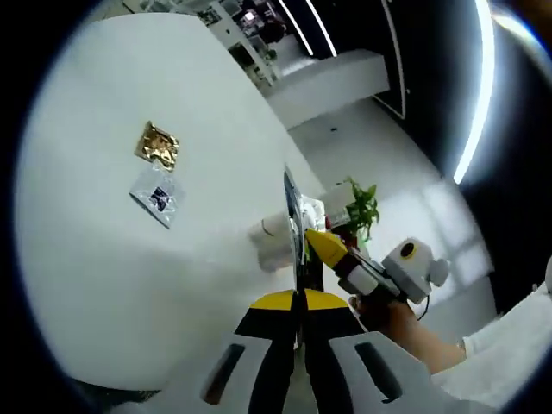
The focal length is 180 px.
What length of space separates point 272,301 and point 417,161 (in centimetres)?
310.0

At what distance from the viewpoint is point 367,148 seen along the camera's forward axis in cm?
271.6

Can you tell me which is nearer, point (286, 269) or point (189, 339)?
point (189, 339)

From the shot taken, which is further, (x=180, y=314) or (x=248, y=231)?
(x=248, y=231)

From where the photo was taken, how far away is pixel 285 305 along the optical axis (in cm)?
8.9

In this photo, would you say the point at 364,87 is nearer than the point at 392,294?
No

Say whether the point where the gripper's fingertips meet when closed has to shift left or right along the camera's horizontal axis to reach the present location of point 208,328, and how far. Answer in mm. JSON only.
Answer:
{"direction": "left", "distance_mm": 90}

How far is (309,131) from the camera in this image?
3.264m

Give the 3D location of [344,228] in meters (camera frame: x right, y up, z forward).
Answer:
(0.320, -0.104, 1.121)

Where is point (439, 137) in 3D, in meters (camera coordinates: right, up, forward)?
(2.412, 1.242, 2.117)

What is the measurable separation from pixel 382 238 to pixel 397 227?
0.850 ft

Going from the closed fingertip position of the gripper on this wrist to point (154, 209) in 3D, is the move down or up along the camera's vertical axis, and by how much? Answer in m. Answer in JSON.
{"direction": "up", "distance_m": 0.054}

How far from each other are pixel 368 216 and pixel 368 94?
2.491 meters

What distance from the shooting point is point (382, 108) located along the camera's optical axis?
114.10 inches

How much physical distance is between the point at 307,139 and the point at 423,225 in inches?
96.88

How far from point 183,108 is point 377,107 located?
380.9 centimetres

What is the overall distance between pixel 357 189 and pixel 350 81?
2.195 meters

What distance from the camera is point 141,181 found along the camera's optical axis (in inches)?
5.65

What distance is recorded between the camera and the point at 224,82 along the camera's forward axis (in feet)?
1.505

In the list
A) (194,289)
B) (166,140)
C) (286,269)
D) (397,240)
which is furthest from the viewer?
(397,240)

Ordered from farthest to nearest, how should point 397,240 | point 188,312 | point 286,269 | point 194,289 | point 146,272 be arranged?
point 397,240 > point 286,269 > point 194,289 > point 188,312 > point 146,272

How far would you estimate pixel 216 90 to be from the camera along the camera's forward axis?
0.391m

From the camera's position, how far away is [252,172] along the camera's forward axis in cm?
41.7

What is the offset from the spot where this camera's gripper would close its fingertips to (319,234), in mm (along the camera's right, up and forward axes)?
(29, 28, 60)

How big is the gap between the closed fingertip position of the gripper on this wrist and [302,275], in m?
0.010

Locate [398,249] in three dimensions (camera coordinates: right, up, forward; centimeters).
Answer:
(14.6, -5.2, 22.3)

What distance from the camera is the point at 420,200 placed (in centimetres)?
214.5
